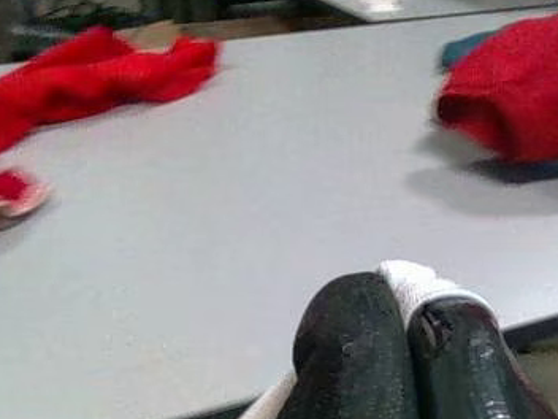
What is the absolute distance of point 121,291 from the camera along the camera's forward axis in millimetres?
377

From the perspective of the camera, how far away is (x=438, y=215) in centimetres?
43.8

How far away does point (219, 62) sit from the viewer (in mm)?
796

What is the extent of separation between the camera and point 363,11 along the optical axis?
1017 millimetres

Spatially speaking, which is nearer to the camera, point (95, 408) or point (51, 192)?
point (95, 408)

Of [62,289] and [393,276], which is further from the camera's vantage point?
[62,289]

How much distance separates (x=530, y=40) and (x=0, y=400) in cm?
42.6

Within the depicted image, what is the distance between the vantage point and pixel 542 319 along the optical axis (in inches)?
12.98

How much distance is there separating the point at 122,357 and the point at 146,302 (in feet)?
0.152

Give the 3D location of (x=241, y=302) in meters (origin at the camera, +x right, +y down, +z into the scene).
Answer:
(-0.020, 0.052, 0.361)

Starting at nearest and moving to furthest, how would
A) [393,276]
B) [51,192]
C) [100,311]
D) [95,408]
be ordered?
[393,276]
[95,408]
[100,311]
[51,192]

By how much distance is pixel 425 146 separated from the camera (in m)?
0.543

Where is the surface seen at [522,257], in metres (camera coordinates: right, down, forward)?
(0.149, 0.030, 0.383)

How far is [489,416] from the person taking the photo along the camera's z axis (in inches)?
2.34

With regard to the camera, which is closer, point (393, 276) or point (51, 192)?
point (393, 276)

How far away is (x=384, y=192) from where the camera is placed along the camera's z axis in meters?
0.472

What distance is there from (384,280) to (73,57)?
69.4cm

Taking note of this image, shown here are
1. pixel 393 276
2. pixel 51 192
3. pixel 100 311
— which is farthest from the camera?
pixel 51 192

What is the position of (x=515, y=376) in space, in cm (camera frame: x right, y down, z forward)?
(2.5, 1.8, 6.6)

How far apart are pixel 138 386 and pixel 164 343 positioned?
31 millimetres

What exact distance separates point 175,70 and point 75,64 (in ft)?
0.350

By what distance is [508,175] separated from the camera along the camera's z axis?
0.486 m

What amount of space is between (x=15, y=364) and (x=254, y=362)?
11.7cm
